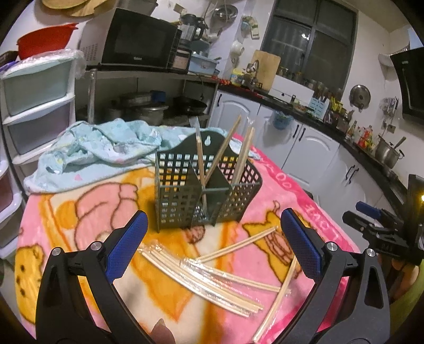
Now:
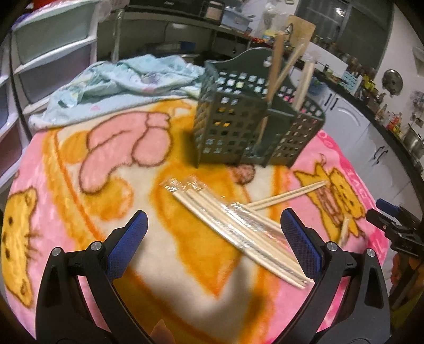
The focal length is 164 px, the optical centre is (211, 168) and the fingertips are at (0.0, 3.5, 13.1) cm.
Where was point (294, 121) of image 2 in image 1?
[230, 192]
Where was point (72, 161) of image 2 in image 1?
[67, 226]
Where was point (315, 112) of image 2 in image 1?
[254, 175]
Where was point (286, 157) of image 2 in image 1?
[233, 215]
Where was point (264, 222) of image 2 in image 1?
[210, 271]
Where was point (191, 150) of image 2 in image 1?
[154, 218]
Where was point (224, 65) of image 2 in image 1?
[170, 152]
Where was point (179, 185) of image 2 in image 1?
[145, 248]
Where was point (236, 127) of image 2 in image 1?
[181, 204]
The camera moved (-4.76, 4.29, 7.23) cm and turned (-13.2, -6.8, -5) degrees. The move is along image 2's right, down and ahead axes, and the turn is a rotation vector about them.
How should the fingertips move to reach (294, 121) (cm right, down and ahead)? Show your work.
Same point in image 1: (230, 192)
Lens distortion: too large to triangulate
Estimated depth ≈ 18.5 cm
Right of the camera ≈ 10.6 cm
Down from the camera ≈ -6.0 cm
Offset = (right, down, depth) - fingertips = (10.6, -6.0, 18.5) - (0.0, 3.5, 13.1) = (10.6, -9.5, 5.4) cm
Is that point where the fingertips would close? no
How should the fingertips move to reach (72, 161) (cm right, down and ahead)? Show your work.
Same point in image 1: (67, 226)
Lens distortion: too large to triangulate
Estimated depth ≈ 16.4 cm
Right of the camera ≈ -19.1 cm
Down from the camera ≈ -1.0 cm
Offset = (right, down, depth) - fingertips = (-19.1, -1.0, 16.4) - (0.0, 3.5, 13.1) = (-19.1, -4.5, 3.3) cm
Is that point where the fingertips would close? no
